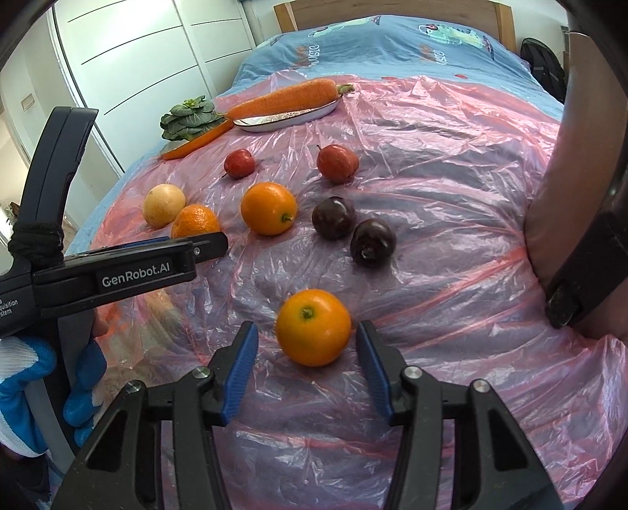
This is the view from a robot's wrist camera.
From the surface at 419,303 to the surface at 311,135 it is 21.9 centimetres.
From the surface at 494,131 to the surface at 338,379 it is 27.4 centimetres.
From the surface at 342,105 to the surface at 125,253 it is 33.5 centimetres.
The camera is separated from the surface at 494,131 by 16.7 centimetres.
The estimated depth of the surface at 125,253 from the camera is 8.5 centimetres.
